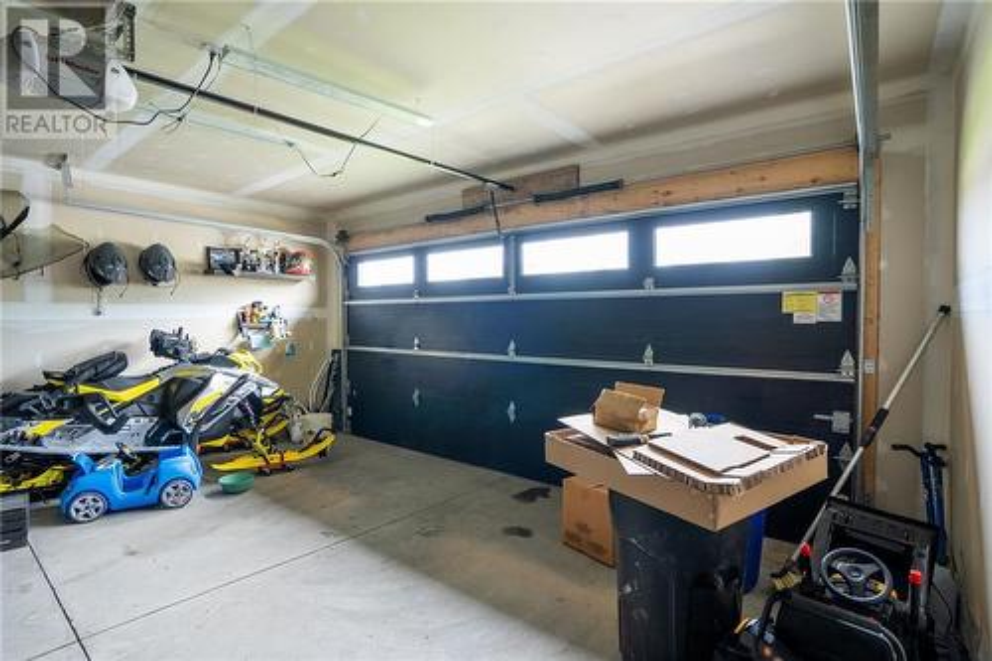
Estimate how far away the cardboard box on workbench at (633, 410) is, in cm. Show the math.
Opposite edges: (593, 406), (661, 406)
Physical size ≈ 26.0 cm
Size in the image = 661 - 593 = 68 px
Focal length ≈ 480 px
Distance = focal length · physical size / size in the image = 480 · 26.0 / 68 = 183.5 cm
